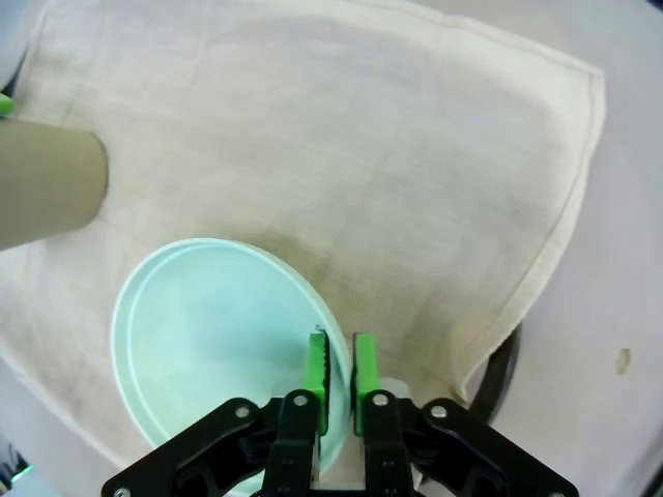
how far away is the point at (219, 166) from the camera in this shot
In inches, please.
Close to 8 in.

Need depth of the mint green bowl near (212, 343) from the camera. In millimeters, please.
It's about 168 mm away.

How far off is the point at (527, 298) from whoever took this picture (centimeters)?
I'd estimate 15 cm.

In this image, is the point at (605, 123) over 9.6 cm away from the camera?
yes

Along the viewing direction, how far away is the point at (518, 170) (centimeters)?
16 cm.

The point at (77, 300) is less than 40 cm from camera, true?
yes

